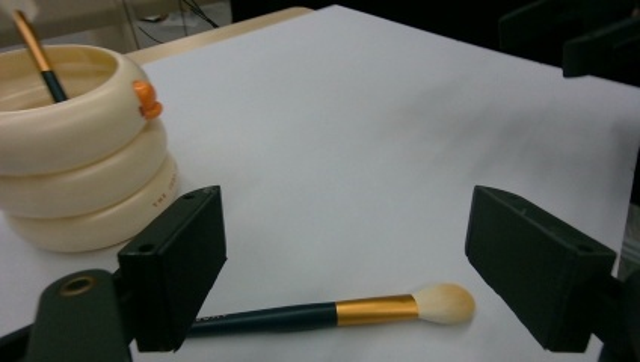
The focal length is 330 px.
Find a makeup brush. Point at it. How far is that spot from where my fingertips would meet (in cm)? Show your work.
Where the fingertips would meet: at (348, 203), depth ≈ 11.4 cm
Makeup brush: at (441, 305), depth ≈ 18.6 cm
Forward = object depth − fingertip depth = 18.6 − 11.4 = 7.2 cm
Right of the fingertips ≈ 6.0 cm
Down from the fingertips ≈ 6.3 cm
Straight-line distance = √(forward² + right² + down²) = √(7.2² + 6.0² + 6.3²) = 11.3 cm
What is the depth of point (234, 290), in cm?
19.7
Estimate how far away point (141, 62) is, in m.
0.45
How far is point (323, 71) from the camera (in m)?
0.42
